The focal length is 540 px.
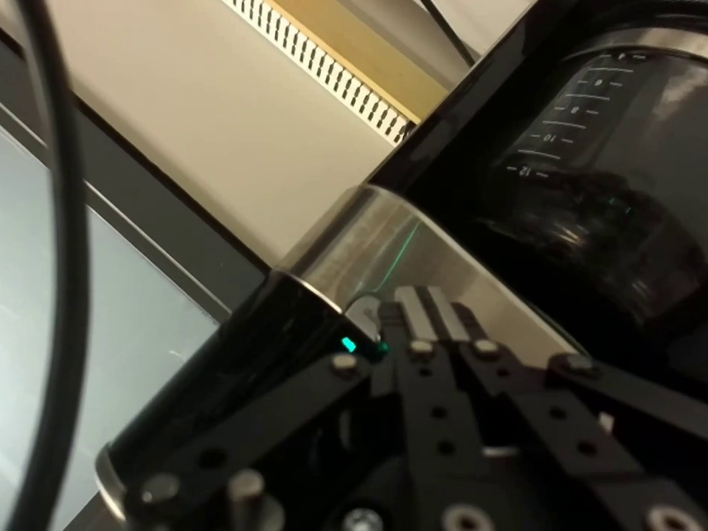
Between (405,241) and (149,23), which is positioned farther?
(149,23)

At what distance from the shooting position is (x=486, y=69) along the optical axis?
0.930ft

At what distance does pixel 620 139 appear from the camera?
0.237 metres

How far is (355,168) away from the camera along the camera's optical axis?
24.14 inches

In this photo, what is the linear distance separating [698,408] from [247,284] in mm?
485

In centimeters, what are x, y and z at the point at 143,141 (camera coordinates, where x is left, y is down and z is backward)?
(23.2, -13.7, -58.5)

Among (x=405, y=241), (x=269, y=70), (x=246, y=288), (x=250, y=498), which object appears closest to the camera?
(x=250, y=498)

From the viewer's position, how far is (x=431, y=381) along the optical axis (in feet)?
0.372

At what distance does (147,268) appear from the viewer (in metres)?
0.586

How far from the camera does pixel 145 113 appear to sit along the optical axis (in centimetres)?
59.4

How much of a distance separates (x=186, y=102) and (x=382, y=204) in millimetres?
488

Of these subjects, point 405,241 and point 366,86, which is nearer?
point 405,241

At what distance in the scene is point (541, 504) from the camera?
87 mm

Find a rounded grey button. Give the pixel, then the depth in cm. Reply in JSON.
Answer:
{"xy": [363, 314], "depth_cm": 17.4}

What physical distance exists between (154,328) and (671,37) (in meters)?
0.545

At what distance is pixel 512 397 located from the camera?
0.105m

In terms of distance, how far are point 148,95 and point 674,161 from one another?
0.540 metres

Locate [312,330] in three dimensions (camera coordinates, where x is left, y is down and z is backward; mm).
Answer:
(14, 21, -177)

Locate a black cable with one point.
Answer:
(65, 257)
